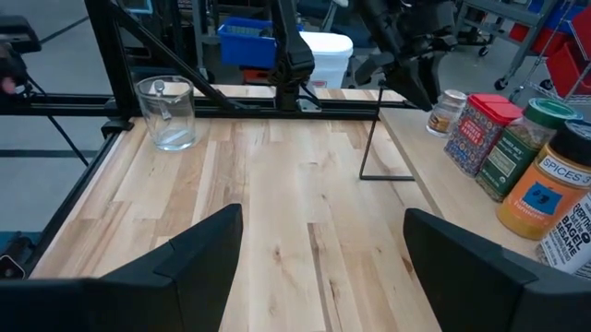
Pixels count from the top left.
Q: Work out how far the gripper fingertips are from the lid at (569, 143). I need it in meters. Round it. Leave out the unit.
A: 0.25
